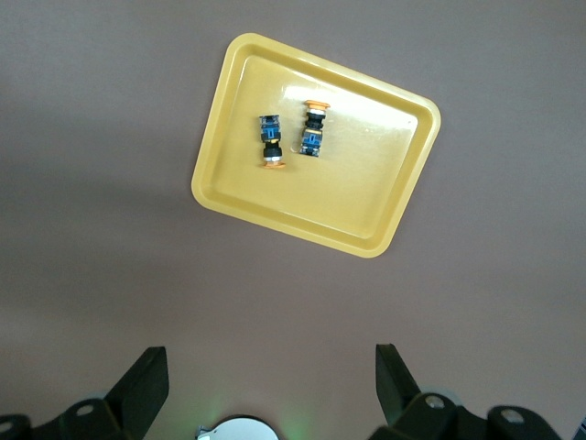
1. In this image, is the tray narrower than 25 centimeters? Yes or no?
no
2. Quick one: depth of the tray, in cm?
58.8
